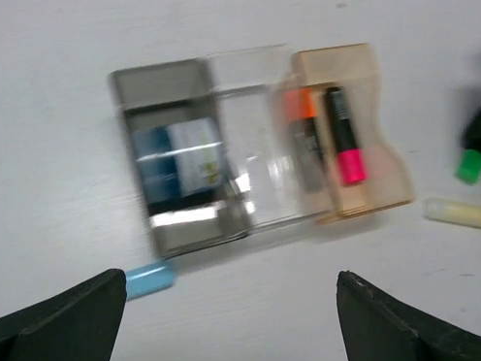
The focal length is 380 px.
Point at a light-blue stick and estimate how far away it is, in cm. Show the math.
Position in the image: (148, 279)
Edge pixels: (144, 266), (153, 292)
Apparent size = sqrt((153 - 144)^2 + (292 - 266)^2) = 28 px
Real size: about 2.5 cm
Distance from the camera = focal length * real size / apparent size = 380 * 2.5 / 28 = 33.9 cm
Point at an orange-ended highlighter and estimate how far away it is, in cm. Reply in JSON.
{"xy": [304, 131], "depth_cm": 39.5}
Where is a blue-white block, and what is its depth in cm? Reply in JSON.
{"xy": [183, 168], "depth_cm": 31.4}
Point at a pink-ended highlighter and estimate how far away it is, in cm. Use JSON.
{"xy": [346, 136], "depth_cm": 40.2}
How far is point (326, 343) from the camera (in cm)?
38.9
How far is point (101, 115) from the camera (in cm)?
36.8
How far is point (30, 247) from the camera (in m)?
0.34
